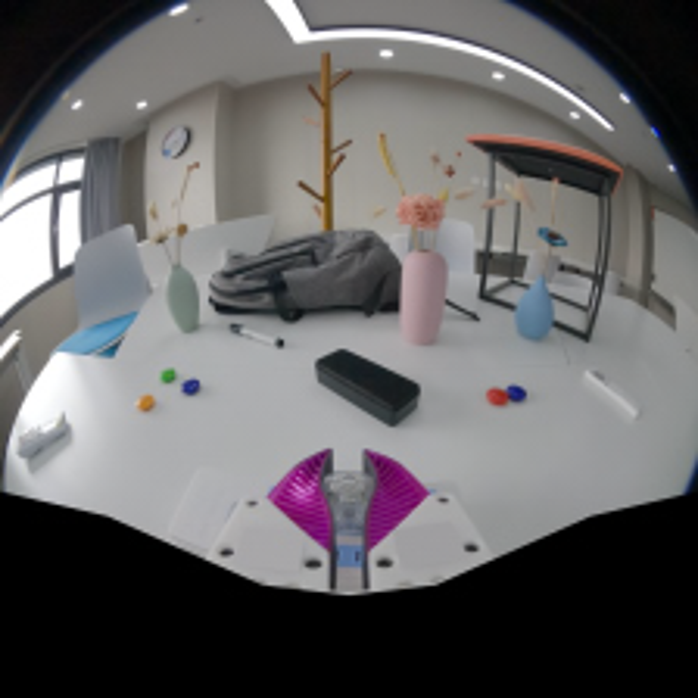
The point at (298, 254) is 12.8 cm above the table.
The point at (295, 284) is 7.5 cm above the table.
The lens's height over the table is 21.2 cm.
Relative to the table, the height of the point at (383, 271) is 9.2 cm.
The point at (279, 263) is 11.4 cm above the table.
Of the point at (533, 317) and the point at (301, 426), the point at (301, 426) is lower.
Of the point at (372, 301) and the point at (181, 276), the point at (372, 301) is lower.
